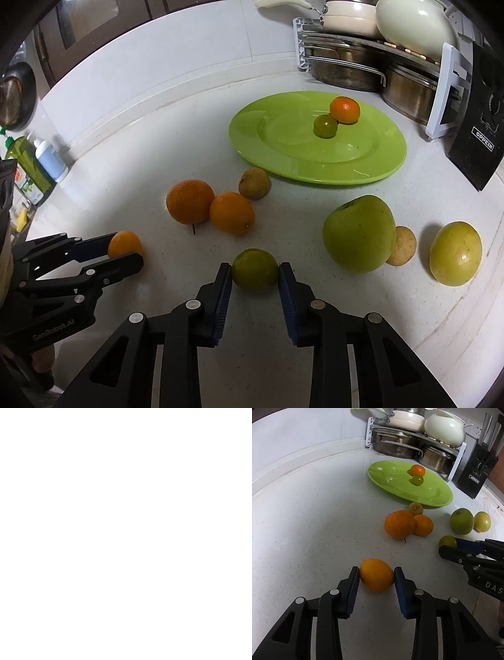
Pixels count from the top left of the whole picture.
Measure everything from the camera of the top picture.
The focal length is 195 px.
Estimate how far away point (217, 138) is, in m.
0.246
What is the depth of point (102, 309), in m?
0.127
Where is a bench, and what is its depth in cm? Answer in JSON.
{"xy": [157, 149], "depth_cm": 26.2}
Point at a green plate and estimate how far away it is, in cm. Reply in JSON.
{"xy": [249, 141], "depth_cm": 20.4}
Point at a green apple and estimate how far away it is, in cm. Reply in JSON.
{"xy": [359, 233], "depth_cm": 9.4}
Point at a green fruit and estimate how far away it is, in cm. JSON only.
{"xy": [255, 269], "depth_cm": 10.9}
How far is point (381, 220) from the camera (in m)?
0.092
